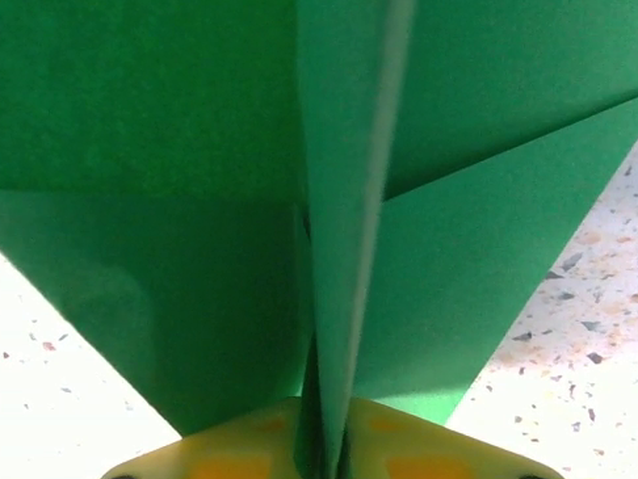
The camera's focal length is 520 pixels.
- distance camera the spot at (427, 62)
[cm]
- 7 centimetres
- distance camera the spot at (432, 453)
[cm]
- 7 centimetres
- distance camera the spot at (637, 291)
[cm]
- 9 centimetres
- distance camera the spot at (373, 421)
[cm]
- 8 centimetres
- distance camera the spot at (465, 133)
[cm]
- 7 centimetres
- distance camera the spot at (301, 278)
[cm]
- 8 centimetres
